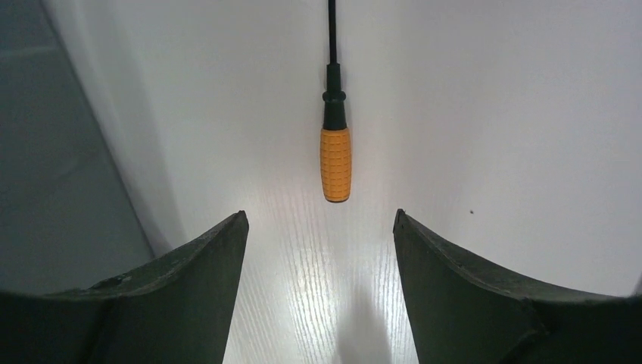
Is the thin black shaft at (333, 45) inside the sphere of radius 2 inches centered on the gripper fingertips?
nope
which way does the thin black shaft at (333, 45) move in the image to get to the orange handle at (335, 138), up or down?
down
